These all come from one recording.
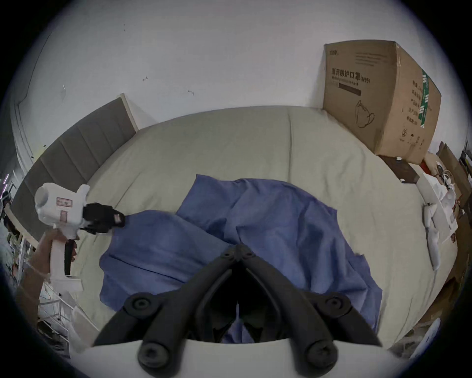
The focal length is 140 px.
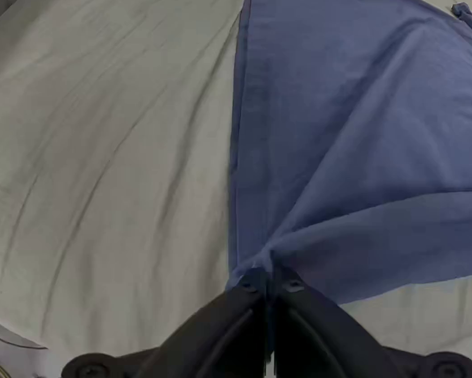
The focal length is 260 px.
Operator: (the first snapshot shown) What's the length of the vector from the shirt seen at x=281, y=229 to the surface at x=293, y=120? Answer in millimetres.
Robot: Roughly 563 millimetres in a straight line.
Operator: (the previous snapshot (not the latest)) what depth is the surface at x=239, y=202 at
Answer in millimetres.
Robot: Depth: 272 millimetres.
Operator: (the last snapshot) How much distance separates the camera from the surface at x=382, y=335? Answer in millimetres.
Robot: The camera is 131 millimetres from the surface at x=382, y=335.
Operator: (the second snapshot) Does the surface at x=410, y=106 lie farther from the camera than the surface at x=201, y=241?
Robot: Yes.
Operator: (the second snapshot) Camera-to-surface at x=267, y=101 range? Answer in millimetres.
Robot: Looks like 192 millimetres.
